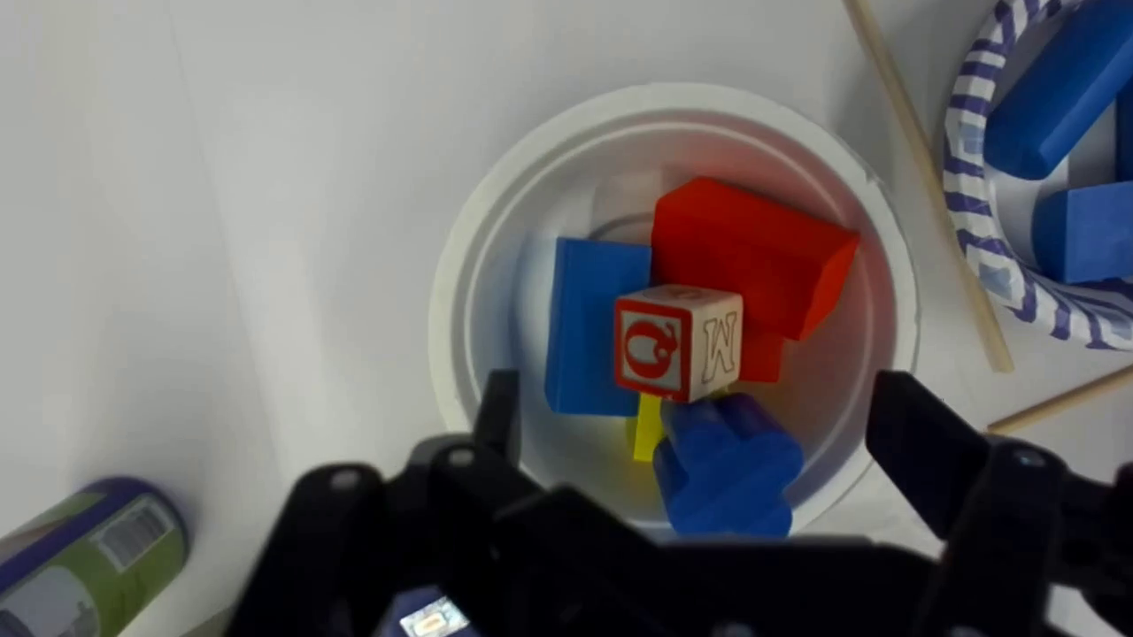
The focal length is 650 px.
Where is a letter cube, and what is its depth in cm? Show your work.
Location: (678, 321)
Edges: (615, 343), (740, 343)
Size in the image = 740 - 615 = 125 px
True size ≈ 4.2 cm
Distance from the camera = focal length × true size / size in the image = 650 × 4.2 / 125 = 21.8 cm
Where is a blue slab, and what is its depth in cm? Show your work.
Location: (599, 266)
Edges: (589, 414), (604, 243)
Size in the image = √((604 - 589)² + (414 - 243)²) = 172 px
True size ≈ 6.2 cm
Distance from the camera = focal length × true size / size in the image = 650 × 6.2 / 172 = 23.4 cm
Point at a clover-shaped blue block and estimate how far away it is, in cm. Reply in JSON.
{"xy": [726, 458], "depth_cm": 19.1}
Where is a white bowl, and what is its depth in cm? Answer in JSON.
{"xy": [576, 184], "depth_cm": 23.9}
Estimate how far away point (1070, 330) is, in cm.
24.0
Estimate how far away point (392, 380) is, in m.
0.27
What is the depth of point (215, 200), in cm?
25.3
